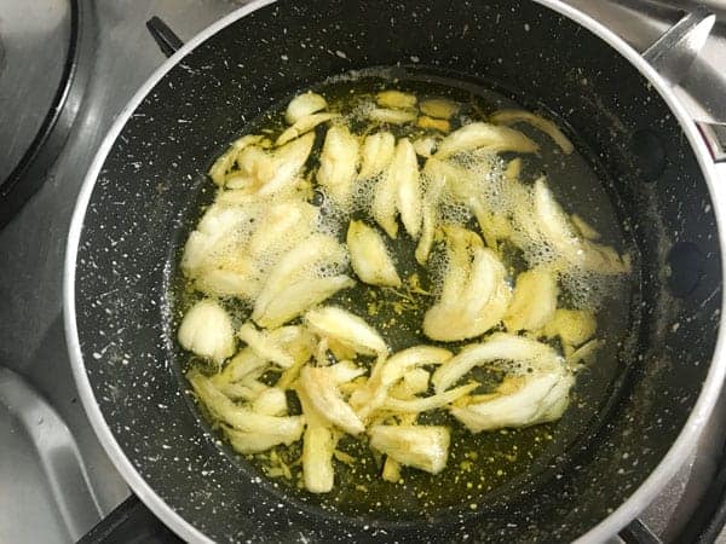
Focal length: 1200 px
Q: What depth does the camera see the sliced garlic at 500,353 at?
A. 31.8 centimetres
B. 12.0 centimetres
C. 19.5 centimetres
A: A
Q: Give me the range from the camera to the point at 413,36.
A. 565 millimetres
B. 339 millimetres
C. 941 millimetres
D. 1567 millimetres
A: B
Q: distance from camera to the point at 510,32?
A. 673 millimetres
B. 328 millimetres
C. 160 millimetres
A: B
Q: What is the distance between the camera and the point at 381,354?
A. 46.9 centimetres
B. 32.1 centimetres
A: B
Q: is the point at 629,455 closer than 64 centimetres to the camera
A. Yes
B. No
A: A
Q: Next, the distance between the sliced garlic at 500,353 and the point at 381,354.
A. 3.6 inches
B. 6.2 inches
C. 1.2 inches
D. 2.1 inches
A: C
